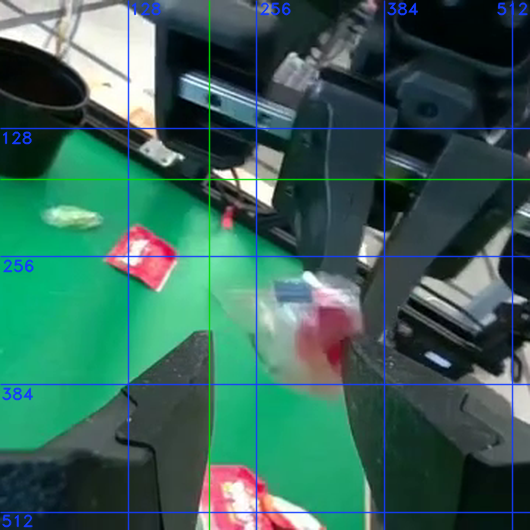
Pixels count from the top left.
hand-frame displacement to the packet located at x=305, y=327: right 1 cm / up 0 cm / forward 1 cm
